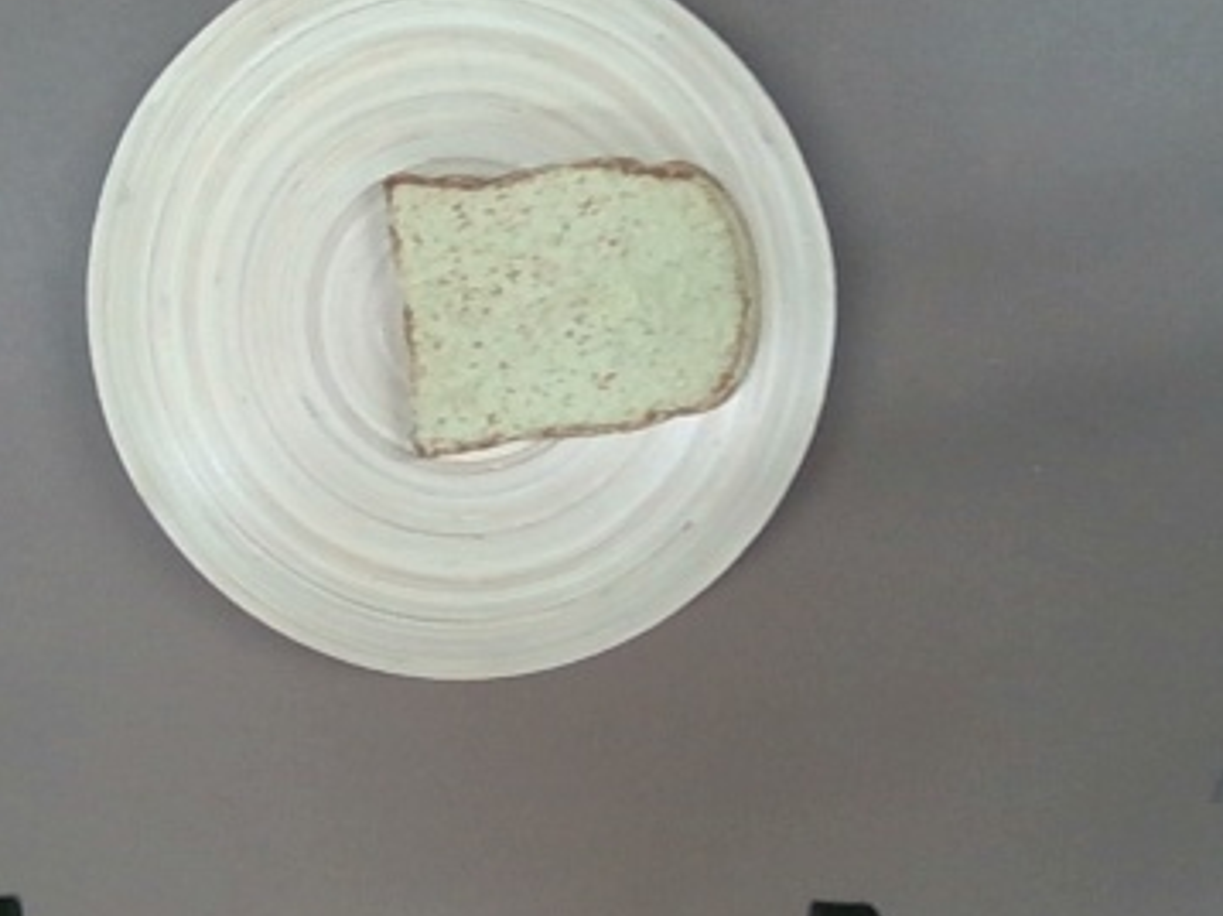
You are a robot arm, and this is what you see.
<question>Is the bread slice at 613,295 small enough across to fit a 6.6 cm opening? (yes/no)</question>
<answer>No.</answer>
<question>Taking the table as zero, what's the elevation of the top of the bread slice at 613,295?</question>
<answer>4 cm.</answer>
